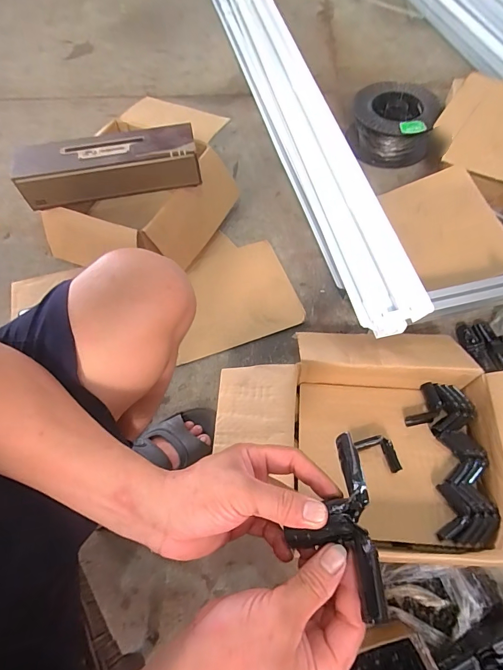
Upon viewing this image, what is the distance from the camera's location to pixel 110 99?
50.51 inches

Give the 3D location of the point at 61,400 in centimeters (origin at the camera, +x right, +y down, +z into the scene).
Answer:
(-16.6, 5.8, 33.1)

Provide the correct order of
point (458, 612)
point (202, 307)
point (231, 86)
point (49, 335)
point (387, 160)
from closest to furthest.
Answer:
point (49, 335), point (458, 612), point (202, 307), point (387, 160), point (231, 86)

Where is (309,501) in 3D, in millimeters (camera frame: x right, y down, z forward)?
(44, 127, 281)

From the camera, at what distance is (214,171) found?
0.932 metres

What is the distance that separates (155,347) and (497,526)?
588 millimetres

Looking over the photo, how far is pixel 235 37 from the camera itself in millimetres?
1490

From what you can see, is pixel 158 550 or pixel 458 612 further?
pixel 458 612

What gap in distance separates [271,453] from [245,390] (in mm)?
315

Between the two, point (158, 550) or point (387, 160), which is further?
point (387, 160)

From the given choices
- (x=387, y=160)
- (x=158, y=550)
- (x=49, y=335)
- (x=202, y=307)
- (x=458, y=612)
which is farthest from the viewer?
(x=387, y=160)

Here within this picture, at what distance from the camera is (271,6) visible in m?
1.252

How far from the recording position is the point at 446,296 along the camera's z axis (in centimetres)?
70.1

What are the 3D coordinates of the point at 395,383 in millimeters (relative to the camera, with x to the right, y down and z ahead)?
(271, 92, 703)

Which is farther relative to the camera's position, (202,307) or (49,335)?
(202,307)

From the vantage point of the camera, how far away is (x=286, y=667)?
0.227 metres

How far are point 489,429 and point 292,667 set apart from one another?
0.542 metres

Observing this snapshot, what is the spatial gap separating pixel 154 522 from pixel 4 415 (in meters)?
0.144

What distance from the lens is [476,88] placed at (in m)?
1.016

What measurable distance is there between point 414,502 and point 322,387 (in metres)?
0.245

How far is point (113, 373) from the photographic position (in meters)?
0.375

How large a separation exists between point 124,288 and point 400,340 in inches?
21.60

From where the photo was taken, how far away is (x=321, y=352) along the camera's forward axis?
673mm
